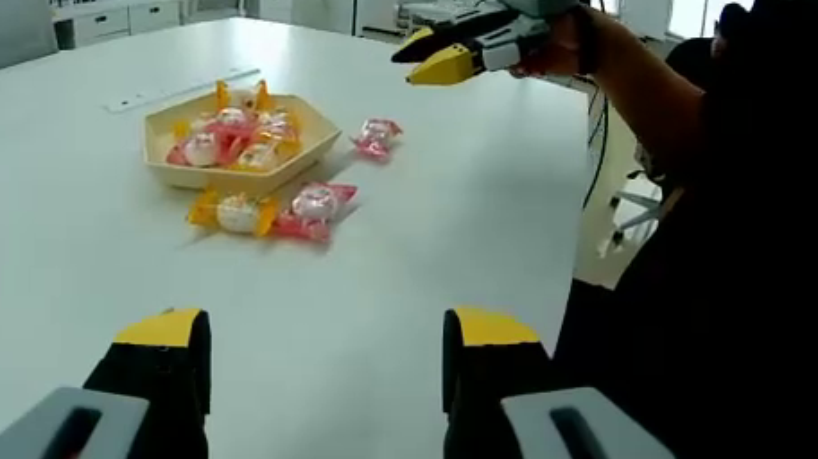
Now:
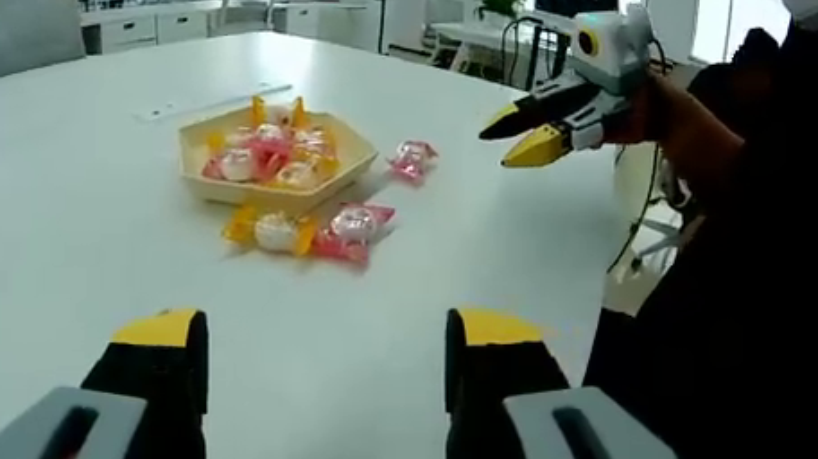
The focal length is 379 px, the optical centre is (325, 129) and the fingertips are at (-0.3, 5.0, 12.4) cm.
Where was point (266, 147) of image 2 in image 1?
[228, 131]
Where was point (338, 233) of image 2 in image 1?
[298, 213]
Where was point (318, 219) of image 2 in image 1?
[279, 200]
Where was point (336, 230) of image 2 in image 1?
[296, 209]
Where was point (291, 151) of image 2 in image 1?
[253, 133]
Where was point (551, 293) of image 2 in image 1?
[520, 268]
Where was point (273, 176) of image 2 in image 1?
[235, 159]
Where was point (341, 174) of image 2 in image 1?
[302, 154]
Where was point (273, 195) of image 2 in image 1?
[234, 178]
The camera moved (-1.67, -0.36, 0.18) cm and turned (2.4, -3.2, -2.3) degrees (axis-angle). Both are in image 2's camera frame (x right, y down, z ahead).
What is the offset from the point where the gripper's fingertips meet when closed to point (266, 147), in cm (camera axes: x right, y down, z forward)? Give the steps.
Same point in image 1: (228, 131)
Lens distortion: too large to triangulate
Depth ≈ 36.4 cm
Right of the camera = (x − centre x) × depth ÷ focal length = (266 − 325) × 36.4 ÷ 379 = -5.7 cm
Down from the camera = (y − centre y) × depth ÷ focal length = (147 − 129) × 36.4 ÷ 379 = 1.7 cm
From the fingertips = (right, down, depth) − fingertips = (-5.7, 1.7, 36.4) − (-0.3, 5.0, 12.4) = (-5.4, -3.3, 24.0) cm
If I closed now, would that point be between the fingertips? no
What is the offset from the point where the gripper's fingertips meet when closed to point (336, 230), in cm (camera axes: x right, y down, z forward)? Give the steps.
Same point in image 1: (296, 209)
Lens distortion: small
Corrected for the turn = (296, 209) rotated by (-2.4, 3.2, 2.3) degrees = (314, 225)
Shift in x = 314 − 336 = -22 px
Pixels from centre = 314 − 325 = -11 px
Depth = (focal length × move right − pixels from centre × move ahead) ÷ shift = (379 × (-1.67) − (-11) × 0.18) ÷ (-22) = (-632.93 − (-1.98)) ÷ (-22) = -630.95 ÷ (-22) = 28.7 cm
Right of the camera ≈ 0.9 cm
Down from the camera ≈ 7.9 cm
From the fingertips = (right, down, depth) − fingertips = (0.9, 7.9, 28.7) − (-0.3, 5.0, 12.4) = (1.2, 2.9, 16.3) cm
If I closed now, would that point be between the fingertips? no
